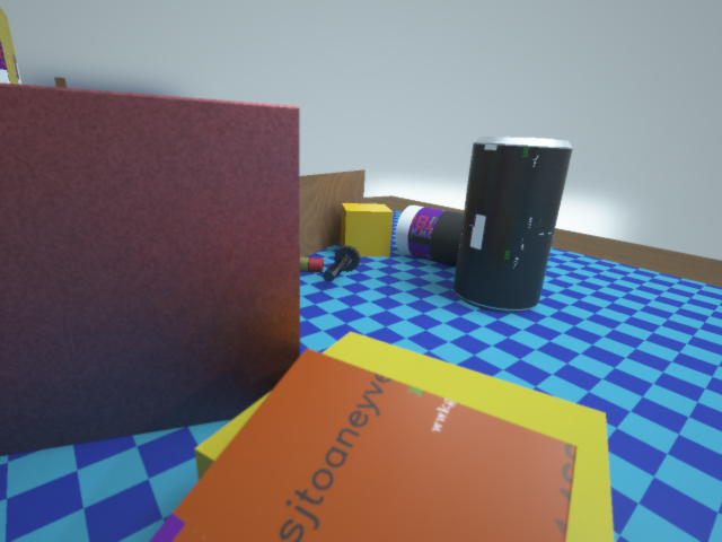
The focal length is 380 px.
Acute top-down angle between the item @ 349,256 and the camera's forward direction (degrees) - 14 deg
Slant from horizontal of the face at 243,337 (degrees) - 90 deg
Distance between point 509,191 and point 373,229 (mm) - 164 millimetres
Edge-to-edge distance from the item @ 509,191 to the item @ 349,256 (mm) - 86 millimetres
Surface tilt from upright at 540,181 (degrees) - 0 deg
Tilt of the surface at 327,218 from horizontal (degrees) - 90 deg
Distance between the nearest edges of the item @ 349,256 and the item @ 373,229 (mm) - 39 millimetres
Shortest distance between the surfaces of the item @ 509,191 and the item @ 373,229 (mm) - 95 millimetres
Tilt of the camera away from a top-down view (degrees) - 71 deg
